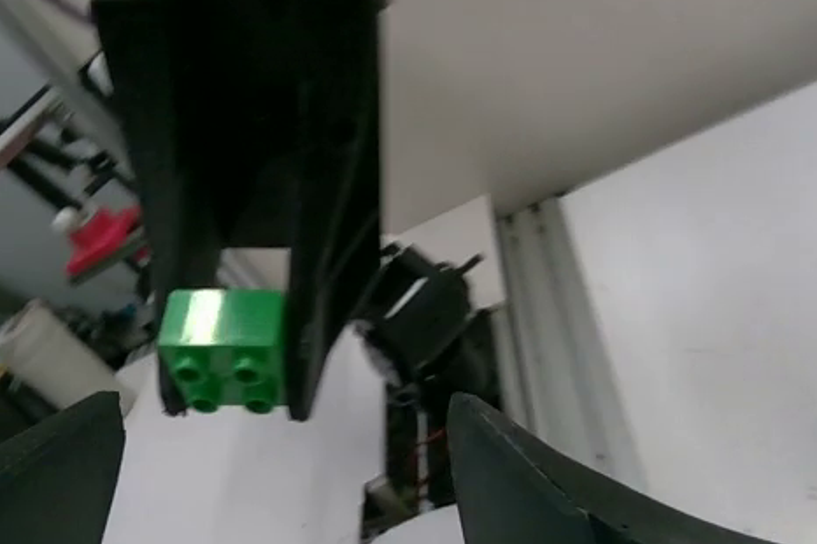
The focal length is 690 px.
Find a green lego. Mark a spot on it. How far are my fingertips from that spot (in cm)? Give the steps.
Where the fingertips would meet: at (282, 408), depth ≈ 14.9 cm
Green lego: at (221, 334), depth ≈ 18.4 cm
Forward = object depth - fingertip depth = 18.4 - 14.9 = 3.5 cm
Right of the fingertips ≈ -1.8 cm
Down from the fingertips ≈ -1.5 cm
Total distance = √(forward² + right² + down²) = √(3.5² + (-1.8)² + (-1.5)²) = 4.2 cm
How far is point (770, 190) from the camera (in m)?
0.550
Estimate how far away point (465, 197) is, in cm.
79.1
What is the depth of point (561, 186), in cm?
76.5
